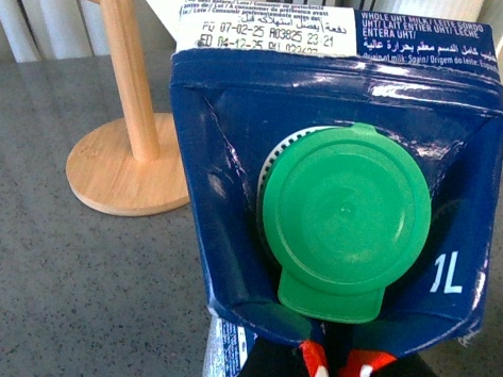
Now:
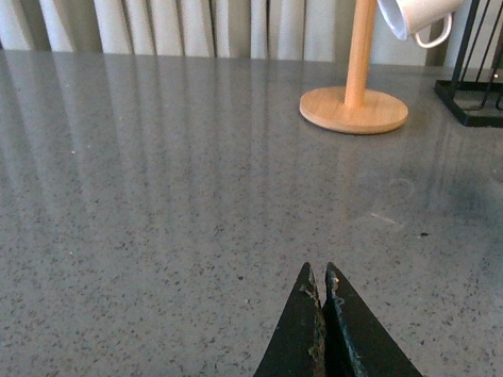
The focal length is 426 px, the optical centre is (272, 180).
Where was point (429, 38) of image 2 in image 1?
hidden
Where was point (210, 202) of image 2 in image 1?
out of view
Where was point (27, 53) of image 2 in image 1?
out of view
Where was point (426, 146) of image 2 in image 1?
hidden
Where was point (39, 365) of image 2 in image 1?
out of view
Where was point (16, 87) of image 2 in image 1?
out of view
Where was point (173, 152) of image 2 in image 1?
out of view
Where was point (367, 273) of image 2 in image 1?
out of view
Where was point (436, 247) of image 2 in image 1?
out of view
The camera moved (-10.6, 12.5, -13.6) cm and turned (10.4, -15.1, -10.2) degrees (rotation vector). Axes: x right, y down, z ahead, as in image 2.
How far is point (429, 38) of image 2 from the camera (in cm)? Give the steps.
Match in image 1: hidden, so can't triangulate
Estimated depth ≈ 47.7 cm
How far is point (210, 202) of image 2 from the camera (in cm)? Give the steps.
Match in image 1: out of view, so can't triangulate
Estimated depth ≈ 34.0 cm
